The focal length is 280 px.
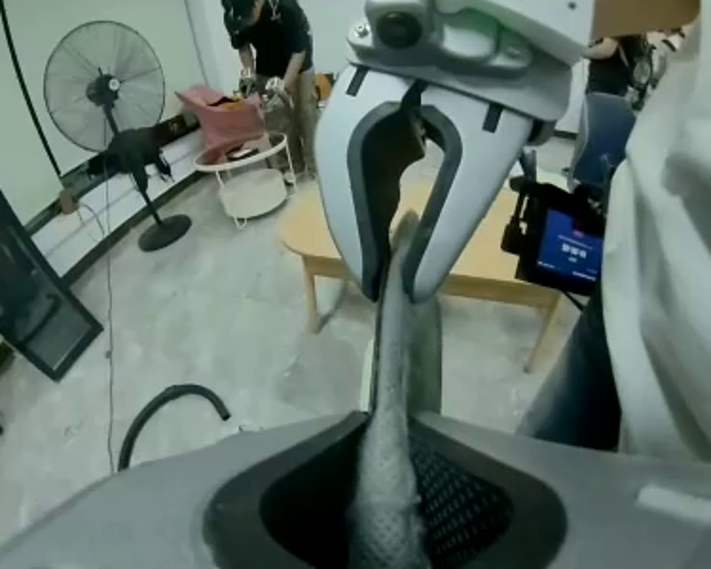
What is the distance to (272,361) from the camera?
1117mm

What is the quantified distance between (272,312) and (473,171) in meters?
1.28

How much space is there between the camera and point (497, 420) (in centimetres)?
85.0

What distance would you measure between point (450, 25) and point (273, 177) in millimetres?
2061

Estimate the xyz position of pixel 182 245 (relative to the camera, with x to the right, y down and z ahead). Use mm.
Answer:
(-1183, -256, 1794)

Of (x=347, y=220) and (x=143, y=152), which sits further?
(x=143, y=152)

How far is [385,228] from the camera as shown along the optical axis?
14.8cm

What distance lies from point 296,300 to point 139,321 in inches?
34.74

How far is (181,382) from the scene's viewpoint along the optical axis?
1.07 meters

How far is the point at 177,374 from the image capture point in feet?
3.60

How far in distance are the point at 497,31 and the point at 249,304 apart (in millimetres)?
1411

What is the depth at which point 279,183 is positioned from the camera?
6.309 feet

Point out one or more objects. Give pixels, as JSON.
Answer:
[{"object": "standing fan", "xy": [107, 99]}]

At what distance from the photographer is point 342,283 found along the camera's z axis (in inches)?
54.68

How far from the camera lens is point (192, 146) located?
247.1 cm

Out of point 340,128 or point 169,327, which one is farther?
point 169,327

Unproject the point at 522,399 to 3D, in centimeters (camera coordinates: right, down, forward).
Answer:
(58.6, 41.6, 88.2)
